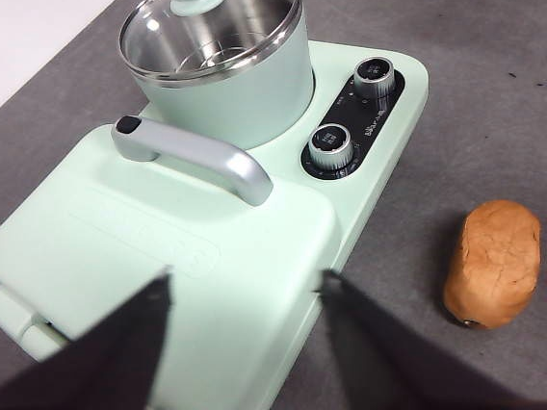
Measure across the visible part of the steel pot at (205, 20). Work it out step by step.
Actual size ≈ 15.7 cm
Opposite edges: (120, 53), (307, 47)
Size in the image = √((307 - 120)² + (53 - 47)²) = 187 px
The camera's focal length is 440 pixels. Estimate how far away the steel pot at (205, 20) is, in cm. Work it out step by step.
Distance = focal length × actual size / size in the image = 440 × 15.7 / 187 = 36.9 cm
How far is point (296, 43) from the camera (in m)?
0.347
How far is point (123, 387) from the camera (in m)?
0.088
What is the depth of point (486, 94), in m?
0.421
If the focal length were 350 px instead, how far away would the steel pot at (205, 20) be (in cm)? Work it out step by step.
Distance = focal length × actual size / size in the image = 350 × 15.7 / 187 = 29.4 cm
